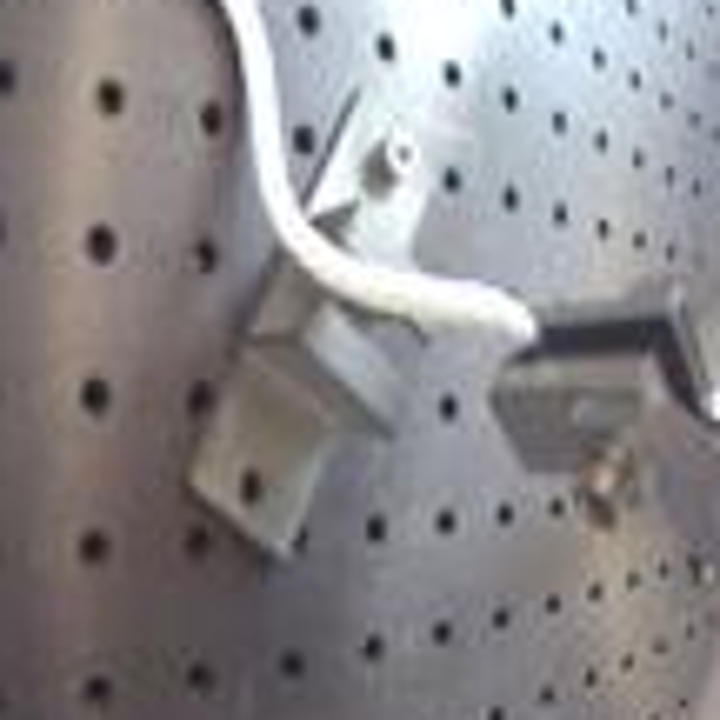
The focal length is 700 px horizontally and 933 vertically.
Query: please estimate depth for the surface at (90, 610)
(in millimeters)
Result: 140 millimeters
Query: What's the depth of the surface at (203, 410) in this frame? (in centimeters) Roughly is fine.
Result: 16 centimeters
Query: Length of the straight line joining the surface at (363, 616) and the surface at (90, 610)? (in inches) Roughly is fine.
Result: 3 inches
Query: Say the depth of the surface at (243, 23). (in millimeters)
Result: 155 millimeters
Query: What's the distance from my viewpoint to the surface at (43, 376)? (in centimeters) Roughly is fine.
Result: 14 centimeters
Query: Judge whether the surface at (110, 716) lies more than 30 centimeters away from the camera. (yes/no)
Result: no
